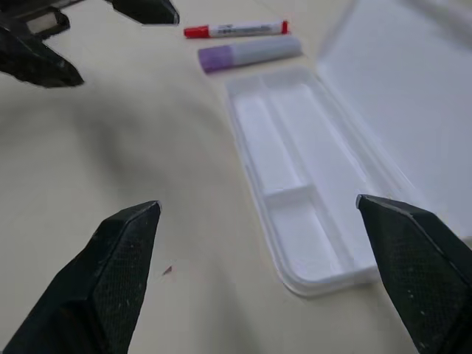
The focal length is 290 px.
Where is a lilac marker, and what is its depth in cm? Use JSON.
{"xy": [249, 54], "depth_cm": 30.7}
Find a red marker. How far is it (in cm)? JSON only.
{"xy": [236, 30], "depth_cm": 35.4}
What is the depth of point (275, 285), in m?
0.17
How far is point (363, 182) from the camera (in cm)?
21.5
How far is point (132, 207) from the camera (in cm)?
9.3
